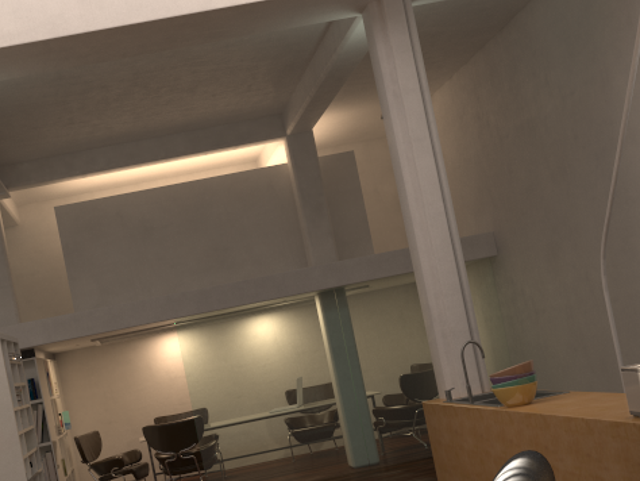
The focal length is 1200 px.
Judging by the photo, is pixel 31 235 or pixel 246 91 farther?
pixel 31 235

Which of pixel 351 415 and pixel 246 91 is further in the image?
pixel 351 415

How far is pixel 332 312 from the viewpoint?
17202 millimetres

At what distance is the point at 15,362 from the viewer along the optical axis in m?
13.6

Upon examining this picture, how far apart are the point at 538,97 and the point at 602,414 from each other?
776 centimetres

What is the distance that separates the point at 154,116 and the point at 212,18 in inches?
210

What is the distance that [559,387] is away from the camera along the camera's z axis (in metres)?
15.7

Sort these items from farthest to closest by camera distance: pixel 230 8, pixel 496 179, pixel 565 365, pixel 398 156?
pixel 496 179 → pixel 565 365 → pixel 398 156 → pixel 230 8

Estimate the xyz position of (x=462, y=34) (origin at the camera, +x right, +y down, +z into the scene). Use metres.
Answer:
(1.75, -2.54, 15.35)

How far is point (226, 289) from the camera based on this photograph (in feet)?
54.4

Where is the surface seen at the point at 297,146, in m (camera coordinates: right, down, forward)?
(-0.34, -1.38, 17.88)

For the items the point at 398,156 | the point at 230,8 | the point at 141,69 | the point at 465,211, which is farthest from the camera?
the point at 465,211

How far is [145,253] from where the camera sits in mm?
17932

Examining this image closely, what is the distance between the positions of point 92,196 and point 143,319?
5490mm

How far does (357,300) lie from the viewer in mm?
17267

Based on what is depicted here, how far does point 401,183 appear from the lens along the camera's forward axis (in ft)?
38.2

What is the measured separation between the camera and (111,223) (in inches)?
705

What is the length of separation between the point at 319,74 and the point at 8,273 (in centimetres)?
566

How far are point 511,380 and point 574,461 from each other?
1.37m

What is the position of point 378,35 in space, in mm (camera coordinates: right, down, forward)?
(543, -1928, 11626)

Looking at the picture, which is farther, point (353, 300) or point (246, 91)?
point (353, 300)

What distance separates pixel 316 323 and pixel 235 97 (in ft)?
11.2

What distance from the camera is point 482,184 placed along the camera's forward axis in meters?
17.4
